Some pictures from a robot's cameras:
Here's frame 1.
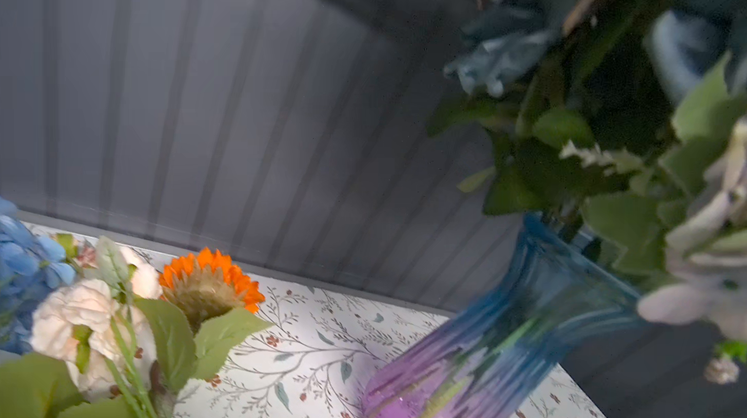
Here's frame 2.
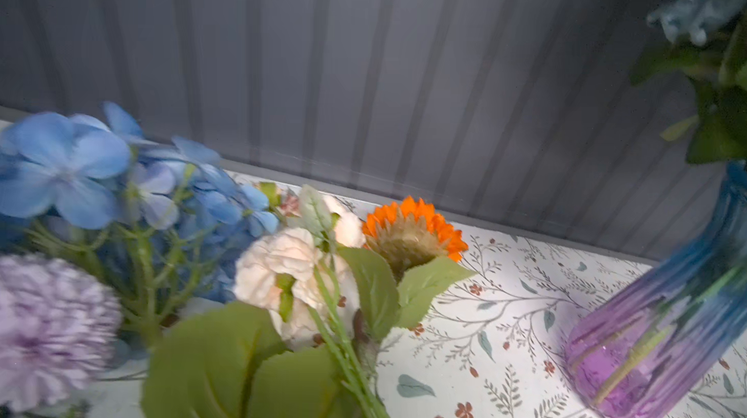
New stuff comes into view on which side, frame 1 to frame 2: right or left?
left

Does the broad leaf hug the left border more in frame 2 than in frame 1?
no

